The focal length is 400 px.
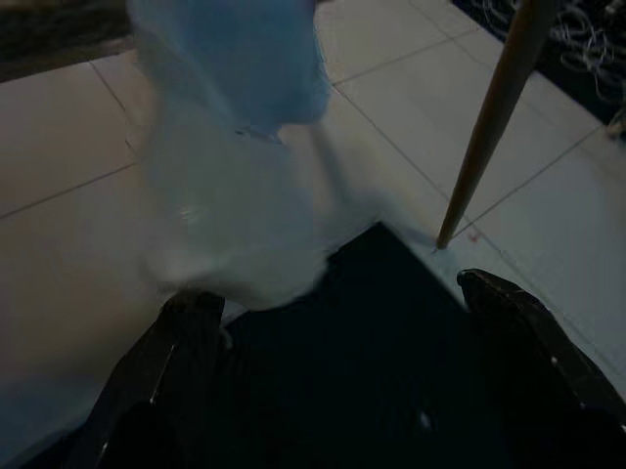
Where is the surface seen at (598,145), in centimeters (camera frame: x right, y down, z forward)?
(80.5, -25.1, 114.0)

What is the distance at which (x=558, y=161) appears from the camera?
3.516 ft

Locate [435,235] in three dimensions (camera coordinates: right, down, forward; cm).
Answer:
(26.6, 0.8, 90.1)

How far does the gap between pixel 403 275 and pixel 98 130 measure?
746 mm

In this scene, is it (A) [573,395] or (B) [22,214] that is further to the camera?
(B) [22,214]

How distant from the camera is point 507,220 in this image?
948 mm

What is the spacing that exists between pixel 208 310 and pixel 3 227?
92.4 cm

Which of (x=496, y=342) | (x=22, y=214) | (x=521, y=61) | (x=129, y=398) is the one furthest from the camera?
(x=22, y=214)

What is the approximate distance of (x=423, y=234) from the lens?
898 mm

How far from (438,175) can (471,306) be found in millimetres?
924

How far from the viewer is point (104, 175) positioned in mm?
849

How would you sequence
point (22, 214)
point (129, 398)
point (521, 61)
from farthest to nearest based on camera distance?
1. point (22, 214)
2. point (521, 61)
3. point (129, 398)

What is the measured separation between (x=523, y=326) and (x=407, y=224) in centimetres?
83.8

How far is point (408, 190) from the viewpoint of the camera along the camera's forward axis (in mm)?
945

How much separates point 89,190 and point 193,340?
88.8 centimetres

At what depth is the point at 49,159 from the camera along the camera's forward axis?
84.1cm

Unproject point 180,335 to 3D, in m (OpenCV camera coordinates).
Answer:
(-0.027, 0.020, 0.078)

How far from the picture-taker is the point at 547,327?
0.259 ft

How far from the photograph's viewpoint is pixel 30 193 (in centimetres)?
81.2

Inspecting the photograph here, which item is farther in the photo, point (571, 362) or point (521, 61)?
point (521, 61)

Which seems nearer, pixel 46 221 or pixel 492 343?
pixel 492 343

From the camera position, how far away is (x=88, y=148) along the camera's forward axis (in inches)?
34.09

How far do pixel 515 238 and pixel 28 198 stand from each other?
106.4 cm
